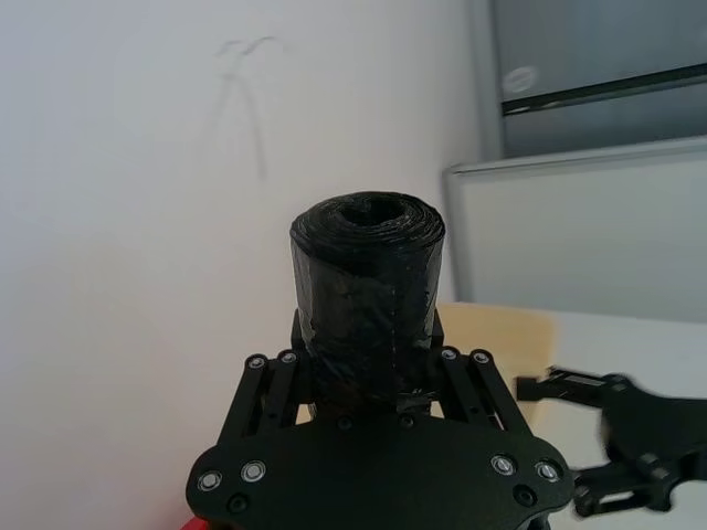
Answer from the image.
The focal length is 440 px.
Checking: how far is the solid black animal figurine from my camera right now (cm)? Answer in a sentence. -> No solid black animal figurine in view, so I can't say.
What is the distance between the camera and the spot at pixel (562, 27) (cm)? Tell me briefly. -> Depth: 99.5 centimetres.
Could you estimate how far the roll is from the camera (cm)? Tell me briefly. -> Approximately 12.4 centimetres.
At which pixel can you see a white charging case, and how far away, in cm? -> I can't answer that: there isn't a white charging case in the photo.
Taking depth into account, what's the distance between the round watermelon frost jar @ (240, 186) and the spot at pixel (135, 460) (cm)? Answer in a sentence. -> I don't see the round watermelon frost jar anywhere in the frame.
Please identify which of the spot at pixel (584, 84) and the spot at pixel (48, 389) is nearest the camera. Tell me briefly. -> Going with the spot at pixel (48, 389).
